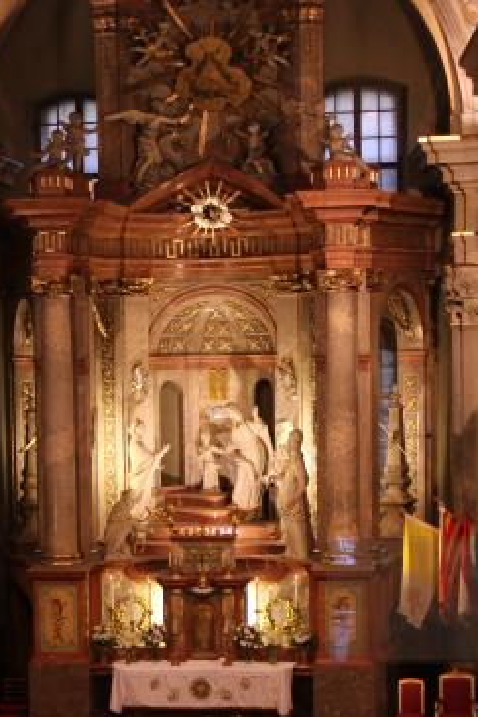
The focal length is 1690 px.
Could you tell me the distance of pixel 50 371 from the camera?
884 inches

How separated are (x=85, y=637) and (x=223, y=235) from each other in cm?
578

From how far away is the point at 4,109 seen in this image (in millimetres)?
24598

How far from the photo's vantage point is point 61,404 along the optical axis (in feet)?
73.5

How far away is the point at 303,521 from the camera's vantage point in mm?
22806

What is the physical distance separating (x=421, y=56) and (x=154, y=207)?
14.1ft

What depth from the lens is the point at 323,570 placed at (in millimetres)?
21947

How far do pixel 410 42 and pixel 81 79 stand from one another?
4.72 metres

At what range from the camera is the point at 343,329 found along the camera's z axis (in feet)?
73.2

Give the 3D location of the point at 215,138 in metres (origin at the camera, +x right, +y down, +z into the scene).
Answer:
(-0.33, -3.00, 23.46)

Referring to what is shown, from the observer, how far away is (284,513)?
22.8m

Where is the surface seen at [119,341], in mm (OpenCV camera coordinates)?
(-1684, -234, 23785)

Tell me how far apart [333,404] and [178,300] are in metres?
2.94

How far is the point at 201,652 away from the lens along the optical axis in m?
22.3

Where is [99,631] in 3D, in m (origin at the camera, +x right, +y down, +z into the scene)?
(-1.88, 3.66, 22.57)

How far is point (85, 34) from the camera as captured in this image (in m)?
24.7

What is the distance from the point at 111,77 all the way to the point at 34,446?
527 cm

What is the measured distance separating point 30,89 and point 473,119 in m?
6.56
